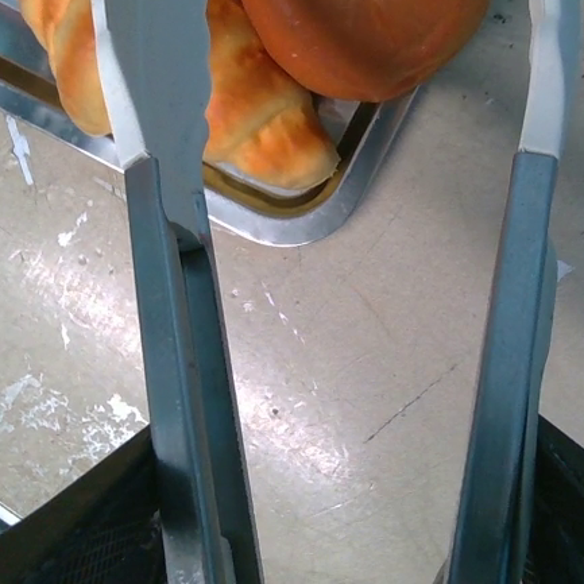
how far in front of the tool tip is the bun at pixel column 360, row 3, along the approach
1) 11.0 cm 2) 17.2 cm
1
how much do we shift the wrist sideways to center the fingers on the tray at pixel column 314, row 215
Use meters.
Left: 0.014 m
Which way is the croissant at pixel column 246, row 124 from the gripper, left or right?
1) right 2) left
2
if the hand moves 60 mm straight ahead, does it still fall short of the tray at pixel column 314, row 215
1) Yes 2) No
1
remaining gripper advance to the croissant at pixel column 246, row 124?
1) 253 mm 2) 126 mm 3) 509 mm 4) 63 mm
2
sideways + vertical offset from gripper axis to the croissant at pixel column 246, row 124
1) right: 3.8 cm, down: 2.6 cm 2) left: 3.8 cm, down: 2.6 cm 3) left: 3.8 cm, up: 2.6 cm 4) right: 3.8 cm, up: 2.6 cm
3
